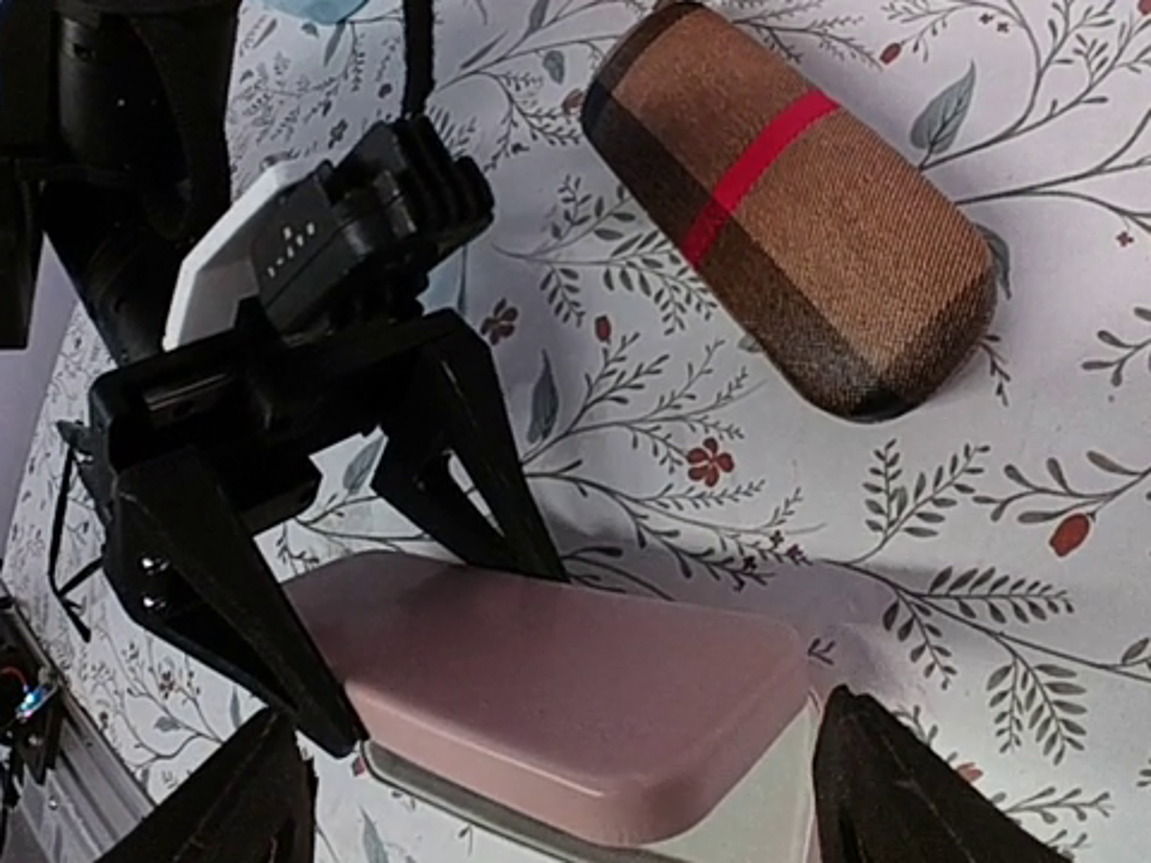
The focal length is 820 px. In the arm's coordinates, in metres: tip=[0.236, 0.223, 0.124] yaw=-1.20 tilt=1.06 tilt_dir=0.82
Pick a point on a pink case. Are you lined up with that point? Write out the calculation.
Pink case: pixel (605, 713)
Spot straight below the gripper: (751, 727)
Offset right in the image ≈ -0.026 m
Offset up in the image ≈ 0.005 m
Image right, in the arm's axes = (cos(yaw), sin(yaw)) = (cos(-1.20), sin(-1.20)) = (0.362, -0.932)
Image up, in the arm's axes = (-sin(yaw), cos(yaw)) = (0.932, 0.362)
Move = offset right · image right + offset up · image up = -0.026 · (0.362, -0.932) + 0.005 · (0.932, 0.362) = (-0.005, 0.026) m
New position = tip + move = (0.236, 0.223) + (-0.005, 0.026) = (0.231, 0.249) m
Distance to move = √((-0.005)² + 0.026²) = 0.026 m
Lined up (within 0.02 m)? 0.026 ≥ 0.02, so no
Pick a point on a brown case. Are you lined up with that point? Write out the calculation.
Brown case: pixel (823, 240)
Spot straight below the gripper: (751, 727)
Offset right in the image ≈ 0.020 m
Offset up in the image ≈ 0.106 m
Image right, in the arm's axes = (cos(yaw), sin(yaw)) = (cos(-1.20), sin(-1.20)) = (0.362, -0.932)
Image up, in the arm's axes = (-sin(yaw), cos(yaw)) = (0.932, 0.362)
Move = offset right · image right + offset up · image up = 0.020 · (0.362, -0.932) + 0.106 · (0.932, 0.362) = (0.106, 0.020) m
New position = tip + move = (0.236, 0.223) + (0.106, 0.020) = (0.342, 0.243) m
Distance to move = √(0.106² + 0.020²) = 0.108 m
Lined up (within 0.02 m)? 0.108 ≥ 0.02, so no
